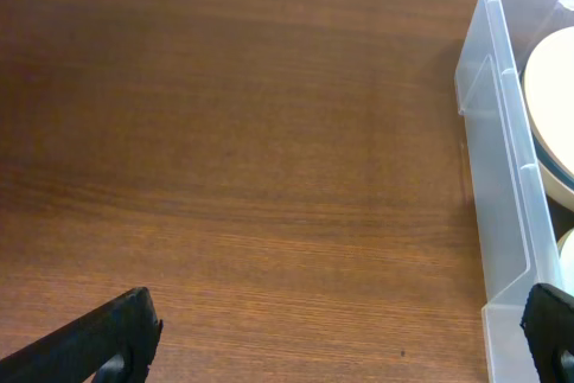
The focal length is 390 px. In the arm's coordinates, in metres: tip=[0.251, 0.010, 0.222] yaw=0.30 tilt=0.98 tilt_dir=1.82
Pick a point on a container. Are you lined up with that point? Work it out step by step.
Container: pixel (498, 151)
Going straight down, the gripper lands at: (321, 362)
Error right in the picture ≈ 0.133 m
Error up in the picture ≈ 0.147 m
Picture right, in the arm's axes = (cos(yaw), sin(yaw)) = (cos(0.30), sin(0.30)) = (0.955, 0.296)
Picture up, in the arm's axes = (-sin(yaw), cos(yaw)) = (-0.296, 0.955)
Move = error right × picture right + error up × picture up = 0.133 × (0.955, 0.296) + 0.147 × (-0.296, 0.955) = (0.084, 0.180) m
Target = tip + move = (0.251, 0.010) + (0.084, 0.180) = (0.335, 0.190) m
Length of the move = √(0.084² + 0.180²) = 0.199 m
Lined up (within 0.02 m)? 0.199 ≥ 0.02, so no
